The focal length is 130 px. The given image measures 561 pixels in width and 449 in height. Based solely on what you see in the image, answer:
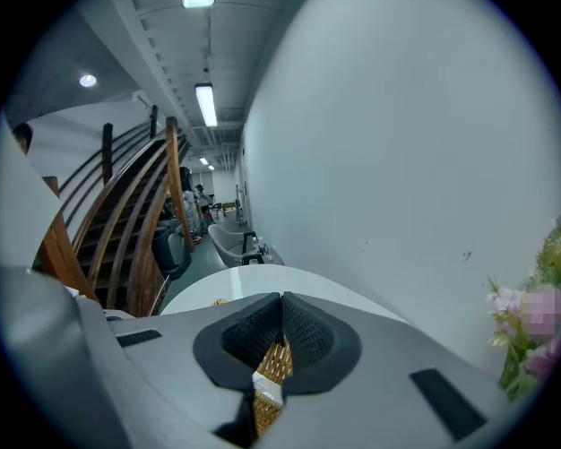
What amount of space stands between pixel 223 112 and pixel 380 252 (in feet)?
10.96

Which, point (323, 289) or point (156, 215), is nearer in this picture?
point (323, 289)

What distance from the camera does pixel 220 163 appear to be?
384.5 cm

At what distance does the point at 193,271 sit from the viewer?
1.79 meters

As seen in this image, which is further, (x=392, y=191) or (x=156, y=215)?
(x=156, y=215)

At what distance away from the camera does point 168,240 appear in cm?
150.5

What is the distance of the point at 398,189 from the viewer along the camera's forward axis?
257mm

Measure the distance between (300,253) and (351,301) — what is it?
19.58 inches

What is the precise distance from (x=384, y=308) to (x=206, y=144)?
4.81 m

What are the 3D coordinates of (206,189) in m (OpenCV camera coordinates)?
(-2.378, -1.131, 4.006)

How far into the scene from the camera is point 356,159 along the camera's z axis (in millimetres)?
355

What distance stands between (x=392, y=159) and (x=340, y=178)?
18.9 cm

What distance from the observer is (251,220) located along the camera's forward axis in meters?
2.90

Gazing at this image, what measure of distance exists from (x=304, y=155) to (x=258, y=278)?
58.3 cm

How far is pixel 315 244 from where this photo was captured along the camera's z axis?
0.65 metres

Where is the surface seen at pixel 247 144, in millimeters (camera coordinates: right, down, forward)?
(-584, -1428, 2202)

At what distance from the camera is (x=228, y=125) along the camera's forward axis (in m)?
2.45

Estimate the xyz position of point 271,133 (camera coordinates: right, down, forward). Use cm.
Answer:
(-7.9, -76.6, 101.6)

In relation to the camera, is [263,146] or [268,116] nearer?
[268,116]

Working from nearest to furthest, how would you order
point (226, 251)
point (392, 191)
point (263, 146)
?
point (392, 191) < point (226, 251) < point (263, 146)

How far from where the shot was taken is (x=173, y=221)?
167.2cm

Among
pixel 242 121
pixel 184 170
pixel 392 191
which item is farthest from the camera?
pixel 184 170

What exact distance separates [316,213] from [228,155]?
4076 millimetres
